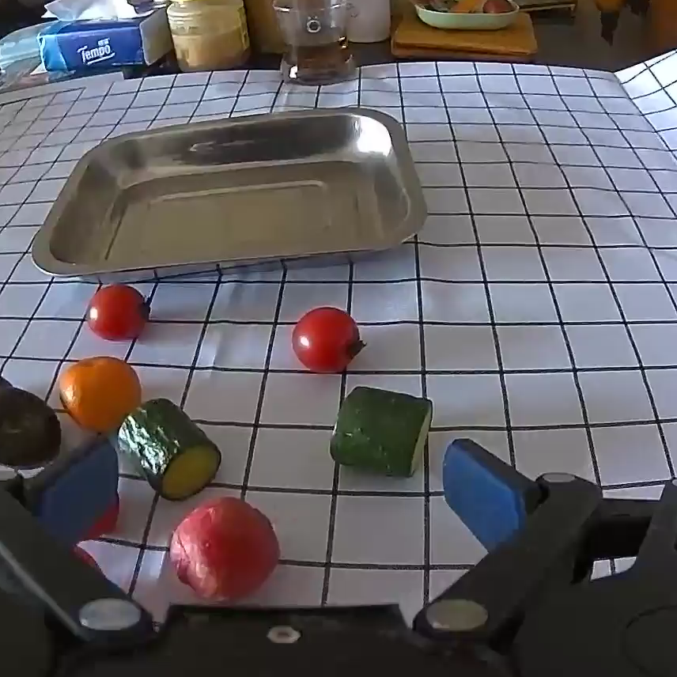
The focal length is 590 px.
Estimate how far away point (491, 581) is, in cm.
6.1
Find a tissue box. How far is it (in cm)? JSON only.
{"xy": [129, 41], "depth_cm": 63.1}
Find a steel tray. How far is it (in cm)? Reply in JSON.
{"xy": [296, 183], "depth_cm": 44.6}
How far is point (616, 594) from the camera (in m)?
0.054
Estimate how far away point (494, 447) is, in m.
0.262
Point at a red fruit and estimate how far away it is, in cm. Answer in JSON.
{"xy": [225, 551], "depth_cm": 20.6}
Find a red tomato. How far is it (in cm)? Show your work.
Location: (327, 337)
Edges: (302, 364), (349, 316)
Size in the image = sqrt((349 - 302)^2 + (364 - 316)^2) = 67 px
Physical size ≈ 3.4 cm
Distance from the camera = focal length * physical size / size in the image = 590 * 3.4 / 67 = 29.9 cm
